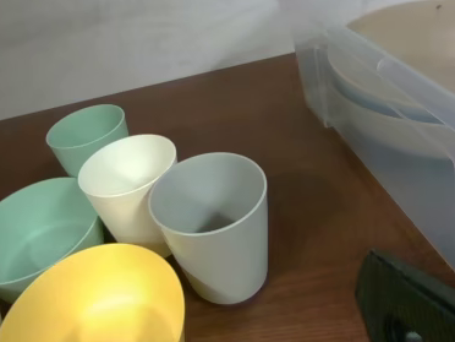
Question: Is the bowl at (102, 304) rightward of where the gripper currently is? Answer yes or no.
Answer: No

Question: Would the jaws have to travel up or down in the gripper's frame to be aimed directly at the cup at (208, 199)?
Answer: Down

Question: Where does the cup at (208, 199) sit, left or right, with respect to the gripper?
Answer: Right

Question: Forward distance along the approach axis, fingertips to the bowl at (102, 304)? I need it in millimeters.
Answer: 135 millimeters

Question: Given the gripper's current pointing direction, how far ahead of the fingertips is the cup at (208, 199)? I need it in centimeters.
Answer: 17.2 centimeters

